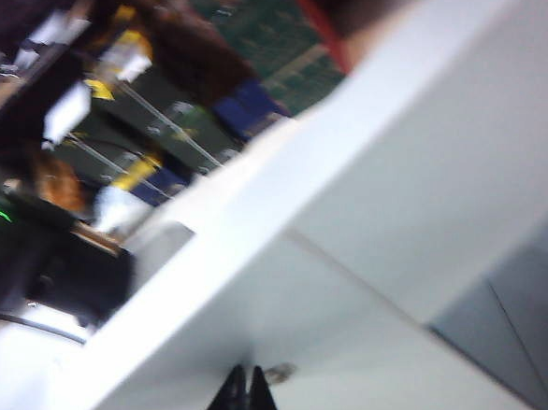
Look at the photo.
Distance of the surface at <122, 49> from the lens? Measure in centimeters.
114.1 centimeters from the camera.
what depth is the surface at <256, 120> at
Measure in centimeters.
About 135.6 centimeters from the camera.
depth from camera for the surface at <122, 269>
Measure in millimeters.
362 millimeters or so.
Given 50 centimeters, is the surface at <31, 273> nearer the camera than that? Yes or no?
Yes
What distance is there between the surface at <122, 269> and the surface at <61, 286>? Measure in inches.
2.2 inches or so.
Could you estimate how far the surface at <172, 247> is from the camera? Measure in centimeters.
37.6 centimeters from the camera.
